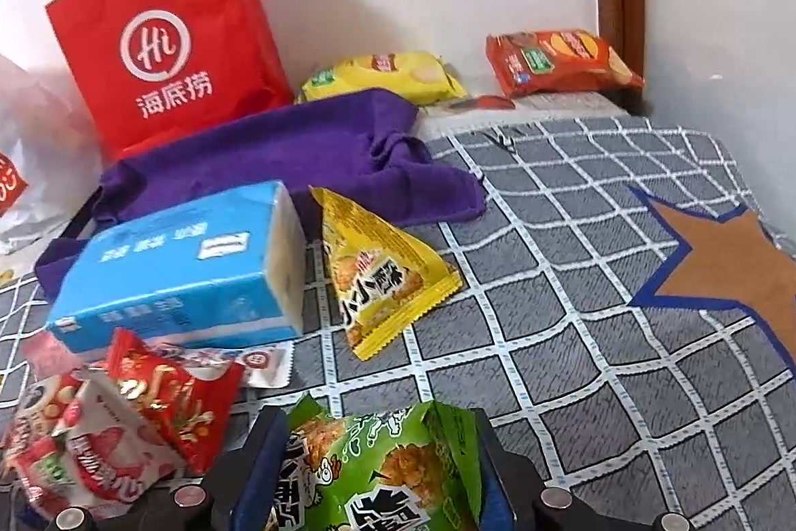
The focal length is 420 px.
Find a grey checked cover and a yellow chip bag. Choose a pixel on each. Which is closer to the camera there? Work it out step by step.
Grey checked cover: at (645, 410), depth ≈ 15.2 cm
Yellow chip bag: at (389, 278), depth ≈ 20.8 cm
Comparison: 15.2 < 20.8
Answer: grey checked cover
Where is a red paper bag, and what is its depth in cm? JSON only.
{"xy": [167, 42], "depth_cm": 33.7}
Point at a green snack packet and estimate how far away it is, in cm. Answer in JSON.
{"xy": [385, 489], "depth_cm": 8.7}
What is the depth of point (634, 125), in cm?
32.9
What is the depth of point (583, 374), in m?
0.17
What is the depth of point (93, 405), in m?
0.15
